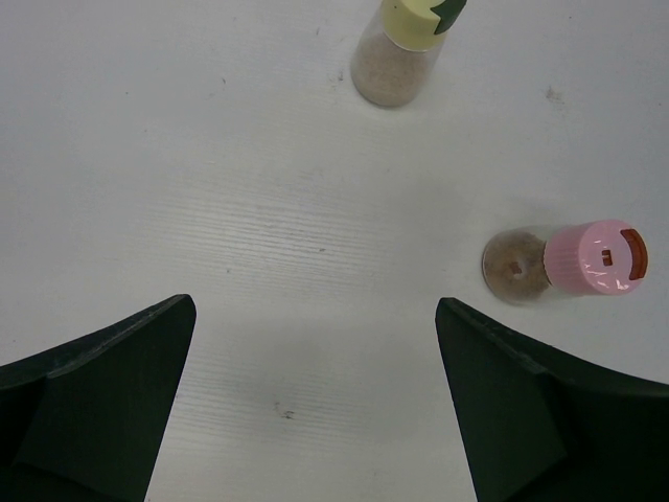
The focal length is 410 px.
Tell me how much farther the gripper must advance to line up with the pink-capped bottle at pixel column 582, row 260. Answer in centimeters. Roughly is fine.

7 cm

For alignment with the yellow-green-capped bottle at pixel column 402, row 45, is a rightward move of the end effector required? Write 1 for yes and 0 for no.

1

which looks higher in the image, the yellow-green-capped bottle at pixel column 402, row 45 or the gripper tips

the yellow-green-capped bottle at pixel column 402, row 45

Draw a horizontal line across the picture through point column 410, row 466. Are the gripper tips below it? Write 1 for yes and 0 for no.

0

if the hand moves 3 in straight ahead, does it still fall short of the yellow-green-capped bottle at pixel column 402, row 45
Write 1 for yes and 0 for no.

1

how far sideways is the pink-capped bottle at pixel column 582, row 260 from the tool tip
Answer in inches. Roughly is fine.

6 in to the right

